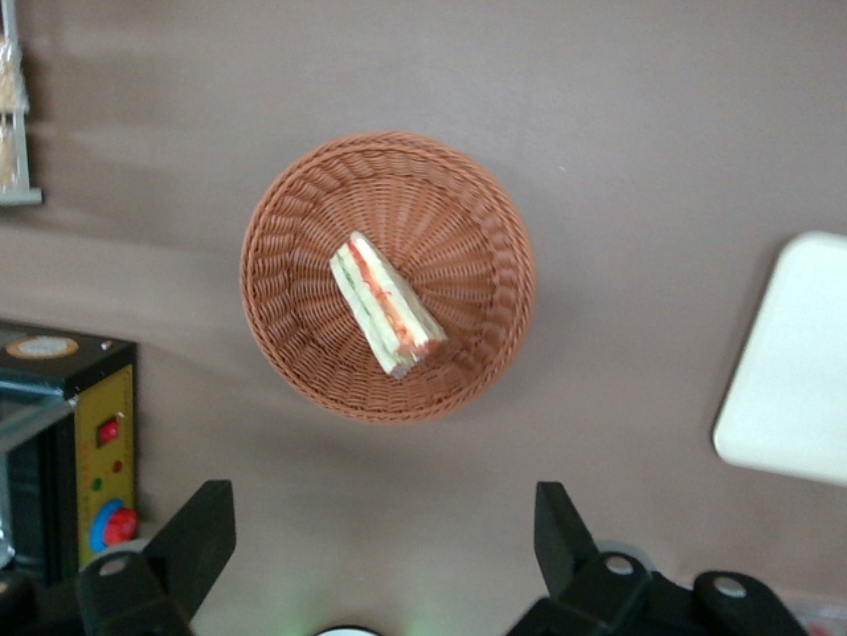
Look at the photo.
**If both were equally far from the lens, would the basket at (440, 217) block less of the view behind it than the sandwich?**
no

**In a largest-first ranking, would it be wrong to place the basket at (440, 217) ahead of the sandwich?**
no

